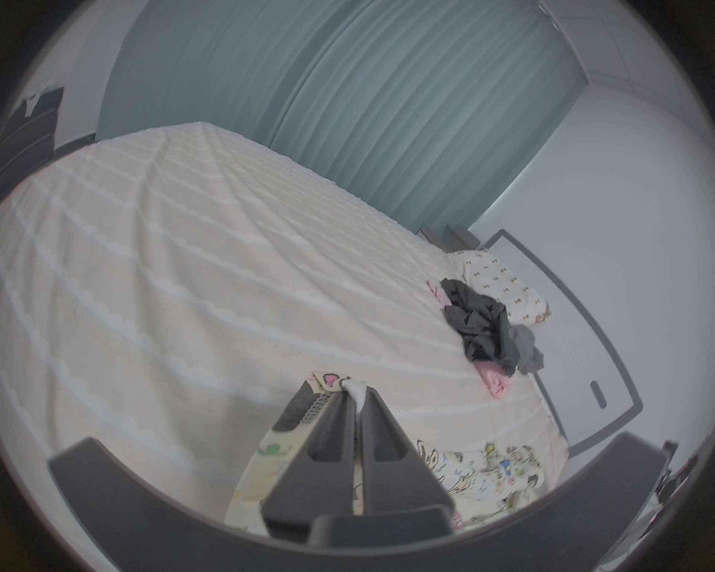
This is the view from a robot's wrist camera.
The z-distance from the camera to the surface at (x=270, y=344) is 8 inches.
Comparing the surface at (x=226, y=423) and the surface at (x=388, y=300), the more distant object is the surface at (x=388, y=300).
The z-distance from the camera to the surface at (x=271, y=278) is 11 inches.
